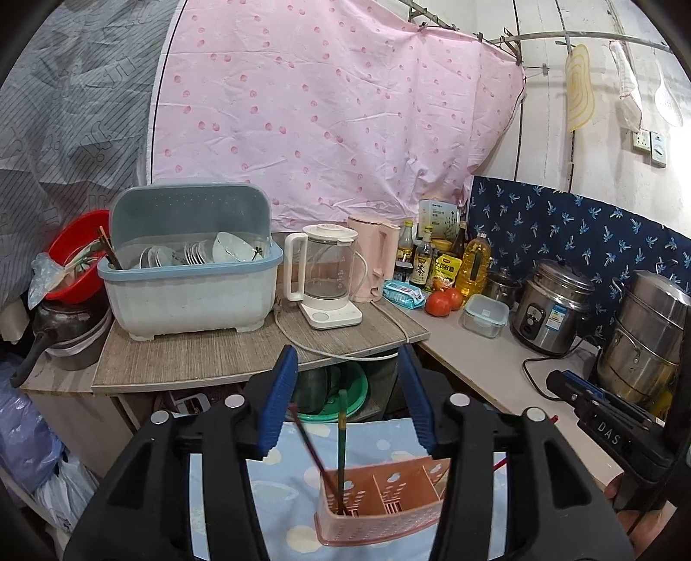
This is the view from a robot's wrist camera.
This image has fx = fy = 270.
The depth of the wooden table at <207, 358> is 46.0 cm.
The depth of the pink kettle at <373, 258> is 73.7 cm.
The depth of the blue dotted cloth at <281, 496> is 28.3 cm.
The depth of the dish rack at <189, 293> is 44.4 cm.
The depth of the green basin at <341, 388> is 80.2 cm.
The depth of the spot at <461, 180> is 106.9 cm.
